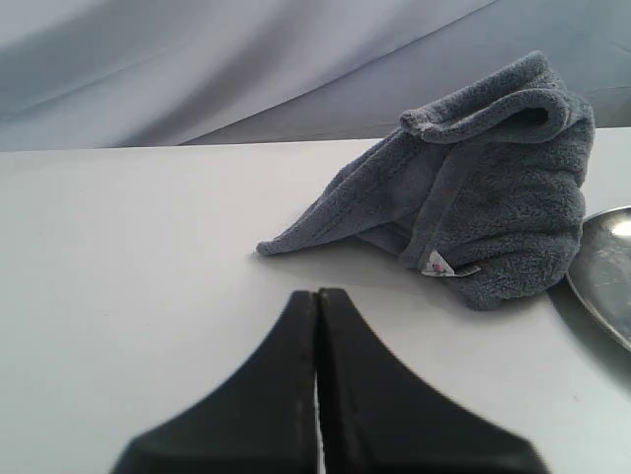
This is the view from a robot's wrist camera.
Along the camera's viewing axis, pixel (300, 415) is 64 mm out.
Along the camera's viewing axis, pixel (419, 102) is 1098 mm out.
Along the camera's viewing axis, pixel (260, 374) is 78 mm out.
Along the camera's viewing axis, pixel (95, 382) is 352 mm out.
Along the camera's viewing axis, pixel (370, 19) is 991 mm out.
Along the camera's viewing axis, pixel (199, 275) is 448 mm out.
